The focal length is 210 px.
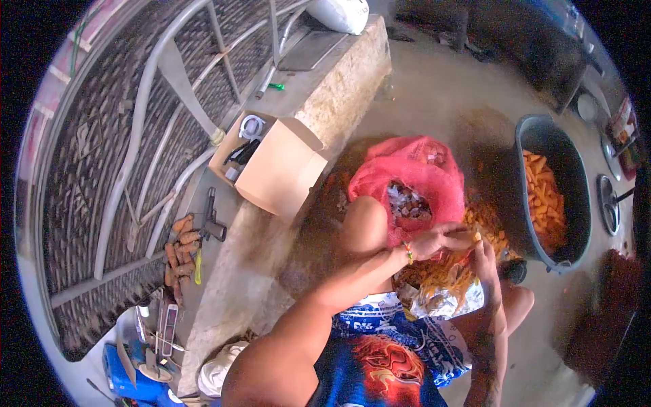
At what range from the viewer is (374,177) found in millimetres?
717

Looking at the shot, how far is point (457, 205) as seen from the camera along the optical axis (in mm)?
623

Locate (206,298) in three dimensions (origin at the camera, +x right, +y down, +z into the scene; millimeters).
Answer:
(-490, 329, 645)

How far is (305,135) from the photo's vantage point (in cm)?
67.5

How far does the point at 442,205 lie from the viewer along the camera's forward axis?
64.9 cm

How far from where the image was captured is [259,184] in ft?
2.01

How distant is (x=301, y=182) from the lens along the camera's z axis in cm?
72.6

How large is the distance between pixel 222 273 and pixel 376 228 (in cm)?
60.4

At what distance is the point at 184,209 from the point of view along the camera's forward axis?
69.4 centimetres

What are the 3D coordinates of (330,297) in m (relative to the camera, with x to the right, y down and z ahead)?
(-0.006, 0.164, 0.386)

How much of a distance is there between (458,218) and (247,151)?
0.80m

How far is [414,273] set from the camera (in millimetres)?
775

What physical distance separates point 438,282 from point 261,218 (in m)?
0.74

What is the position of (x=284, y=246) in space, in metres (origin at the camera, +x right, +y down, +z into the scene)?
(-0.228, 0.153, 0.949)

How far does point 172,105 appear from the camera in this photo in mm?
365

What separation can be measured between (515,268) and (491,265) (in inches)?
25.69
